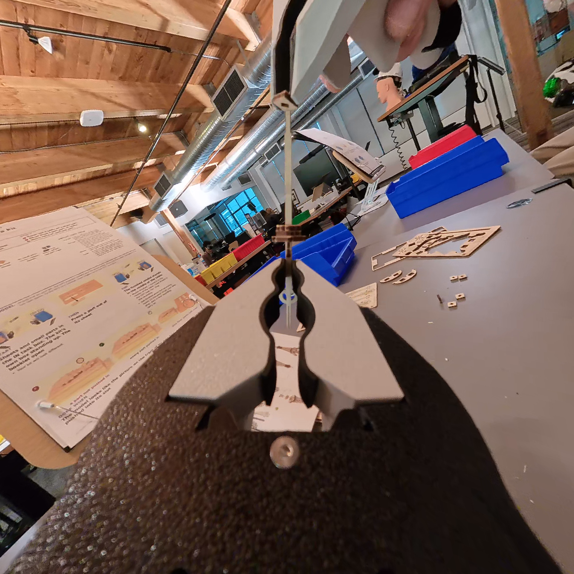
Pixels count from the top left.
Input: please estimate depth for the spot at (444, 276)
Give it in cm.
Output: 37.9 centimeters
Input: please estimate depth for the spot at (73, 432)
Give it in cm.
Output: 30.6 centimeters
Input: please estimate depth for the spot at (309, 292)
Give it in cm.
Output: 10.5 centimeters
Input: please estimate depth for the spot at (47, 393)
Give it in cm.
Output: 32.6 centimeters
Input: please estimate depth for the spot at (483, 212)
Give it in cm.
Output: 49.5 centimeters
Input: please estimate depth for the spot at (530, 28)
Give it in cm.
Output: 236.1 centimeters
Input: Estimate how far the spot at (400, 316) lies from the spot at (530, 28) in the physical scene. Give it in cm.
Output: 394.7 centimeters
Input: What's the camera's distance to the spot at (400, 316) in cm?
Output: 35.4 centimeters
